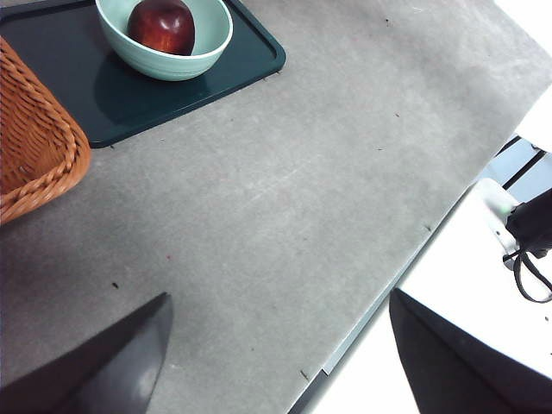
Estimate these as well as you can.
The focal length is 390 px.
(1) How far do I shift left or right to line up with the apple near 159,23? Report lengths in m.
Solution: Left by 0.108 m
(2) How far do I shift left or right to line up with the wicker basket near 45,150? Report lengths in m.
Solution: Left by 0.165 m
(3) How far do I shift left or right to line up with the dark tray near 116,103? Report lengths in m.
Solution: Left by 0.151 m
(4) How far do I shift left or right to line up with the bowl near 213,25? Report lengths in m.
Solution: Left by 0.071 m
(5) What distance is the bowl near 213,25 from the camera at? Report lengths in m.
Solution: 0.396 m
(6) Need the vertical delta between the gripper's pointing axis and the wicker basket near 45,150 in gripper coordinates. Report lengths in m.
Solution: Up by 0.013 m
(7) Looking down the gripper's axis, how far ahead of the tips is the dark tray near 116,103? Report lengths in m.
Solution: 0.261 m
